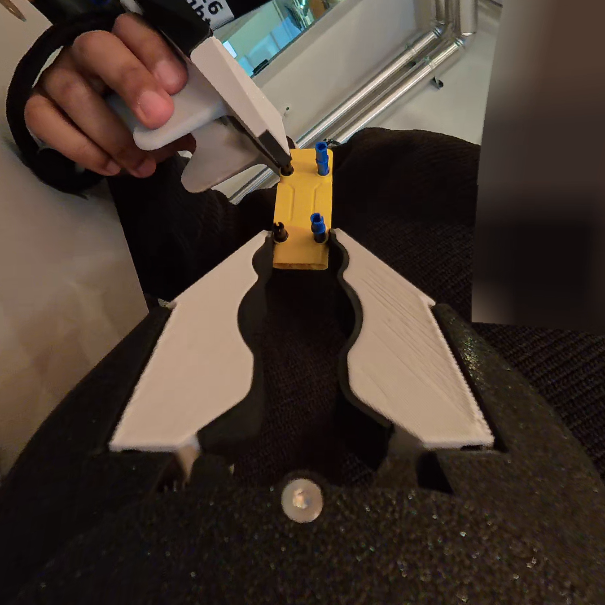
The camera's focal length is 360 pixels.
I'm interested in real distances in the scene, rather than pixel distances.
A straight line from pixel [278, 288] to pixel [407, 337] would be 24.0 centimetres long.
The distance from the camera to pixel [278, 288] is 32.1 centimetres.
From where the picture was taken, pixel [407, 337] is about 8.6 centimetres away.
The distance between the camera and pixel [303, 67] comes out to 269.9 centimetres.
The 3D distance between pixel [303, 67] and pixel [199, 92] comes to 310.4 centimetres.
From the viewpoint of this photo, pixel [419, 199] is 29.1 centimetres away.
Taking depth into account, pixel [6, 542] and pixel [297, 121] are 339.1 centimetres apart.
